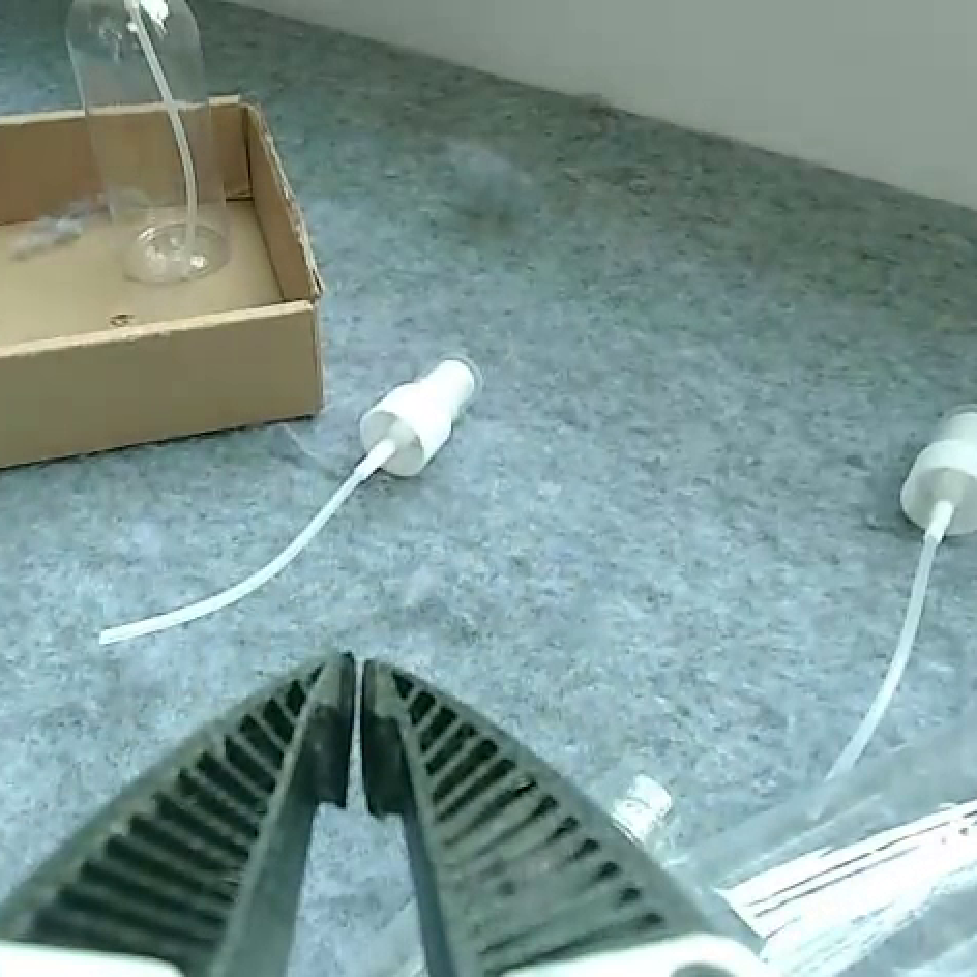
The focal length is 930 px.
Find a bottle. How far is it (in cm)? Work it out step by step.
Position in the image: (135, 50)
Opposite edges: (95, 146), (211, 126)
Span in the image = √((211 − 95)² + (146 − 126)²) = 118 px
Real span ≈ 4.0 cm
Depth = focal length × real span ÷ span in the image = 930 × 4.0 ÷ 118 = 31.5 cm
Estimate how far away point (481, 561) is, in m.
0.255
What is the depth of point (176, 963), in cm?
7.6
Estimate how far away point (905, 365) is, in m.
0.319
